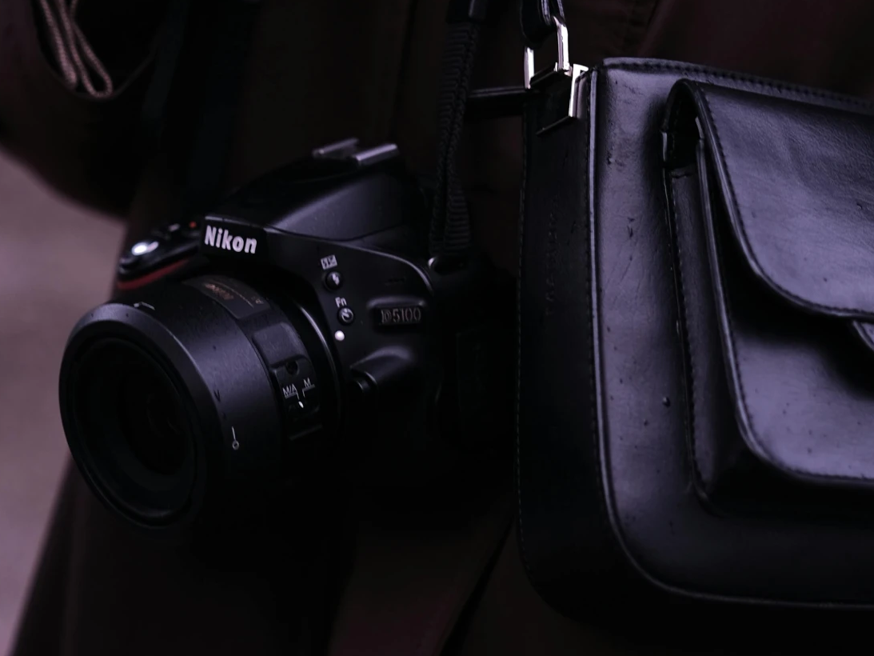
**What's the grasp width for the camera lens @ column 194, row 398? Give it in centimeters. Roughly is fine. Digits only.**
8

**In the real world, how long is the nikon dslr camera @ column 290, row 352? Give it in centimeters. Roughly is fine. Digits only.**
15

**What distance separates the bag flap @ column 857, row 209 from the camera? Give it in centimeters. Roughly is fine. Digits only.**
51

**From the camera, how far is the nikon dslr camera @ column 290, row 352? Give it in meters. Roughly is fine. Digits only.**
0.53

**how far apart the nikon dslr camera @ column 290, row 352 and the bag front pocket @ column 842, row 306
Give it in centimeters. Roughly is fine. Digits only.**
17

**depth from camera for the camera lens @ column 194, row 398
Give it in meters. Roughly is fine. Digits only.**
0.50

